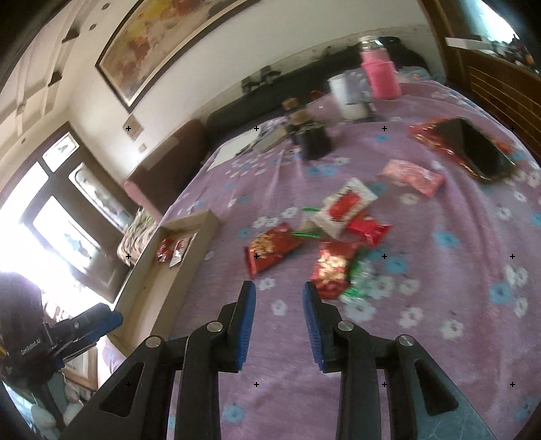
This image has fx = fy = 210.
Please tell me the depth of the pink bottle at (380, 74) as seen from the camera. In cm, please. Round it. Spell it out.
Thirty-six centimetres
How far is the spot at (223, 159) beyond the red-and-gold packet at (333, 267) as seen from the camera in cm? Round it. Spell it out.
Forty-seven centimetres
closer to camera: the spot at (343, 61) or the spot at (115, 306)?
The spot at (115, 306)
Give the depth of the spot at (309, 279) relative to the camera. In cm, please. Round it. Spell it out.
Twenty-two centimetres
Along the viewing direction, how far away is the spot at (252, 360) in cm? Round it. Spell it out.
Eighteen centimetres
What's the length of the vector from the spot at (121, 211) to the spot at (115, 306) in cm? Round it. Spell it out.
Three hundred twenty-four centimetres
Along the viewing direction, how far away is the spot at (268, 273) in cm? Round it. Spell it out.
Twenty-five centimetres
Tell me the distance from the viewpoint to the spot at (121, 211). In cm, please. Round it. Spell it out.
Two hundred seventy-one centimetres
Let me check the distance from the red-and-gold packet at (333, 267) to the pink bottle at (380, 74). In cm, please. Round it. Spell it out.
Fifty centimetres
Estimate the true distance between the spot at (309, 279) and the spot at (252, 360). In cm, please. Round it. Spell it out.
Eleven centimetres
